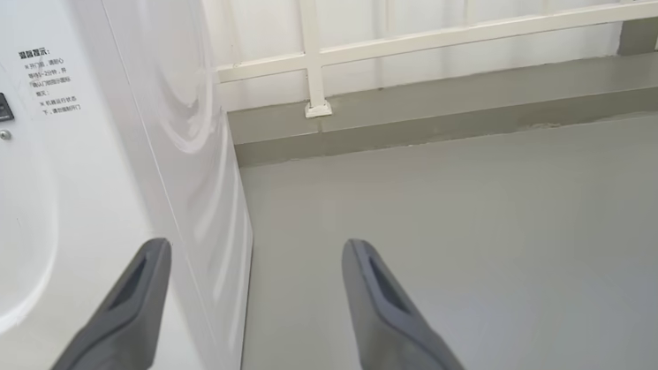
the white railing at (472, 32) depth value: 110.6 centimetres.
shallower of pixel (230, 345) and pixel (314, 55): Pixel (230, 345).
pixel (635, 36) z distance from camera: 129.8 centimetres.
pixel (347, 172)–the white railing at (472, 32) distance: 44.6 centimetres.
pixel (347, 172) depth: 107.7 centimetres.
